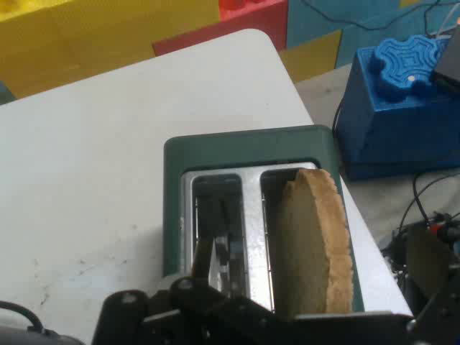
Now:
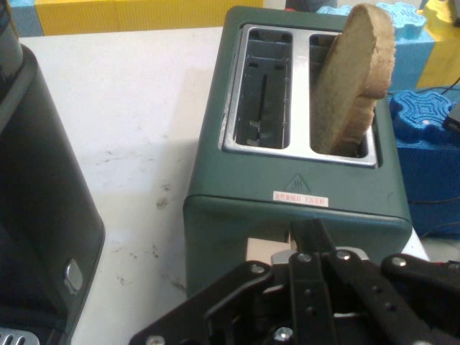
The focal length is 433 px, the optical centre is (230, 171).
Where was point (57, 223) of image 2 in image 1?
out of view
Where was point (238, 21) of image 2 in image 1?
[178, 165]
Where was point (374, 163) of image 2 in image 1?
out of view
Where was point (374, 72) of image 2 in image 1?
[331, 310]
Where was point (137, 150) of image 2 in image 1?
[107, 253]
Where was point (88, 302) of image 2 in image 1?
out of view
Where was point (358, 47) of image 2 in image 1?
[312, 241]
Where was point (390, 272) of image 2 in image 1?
on the gripper
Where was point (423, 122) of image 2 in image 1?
[408, 79]
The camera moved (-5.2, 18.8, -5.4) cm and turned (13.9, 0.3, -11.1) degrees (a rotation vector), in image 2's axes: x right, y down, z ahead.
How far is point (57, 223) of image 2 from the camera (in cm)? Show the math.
In image 1: out of view, so can't triangulate
Depth ~ 29.9 cm
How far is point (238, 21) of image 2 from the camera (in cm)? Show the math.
In image 1: (178, 165)
Lens distortion: small
Corrected for the turn = (178, 165) rotated by (-13.9, -0.3, 11.1) degrees = (166, 261)
Shift in y = 261 - 21 = 240 px
Pixels from centre = 261 - 171 = 90 px
Depth = (focal length * move down - pixels from centre * move ahead) / shift = (433 * 18.8 - 90 * (-5.4)) / 240 = (8140.4 - (-486)) / 240 = 8626.4 / 240 = 35.9 cm
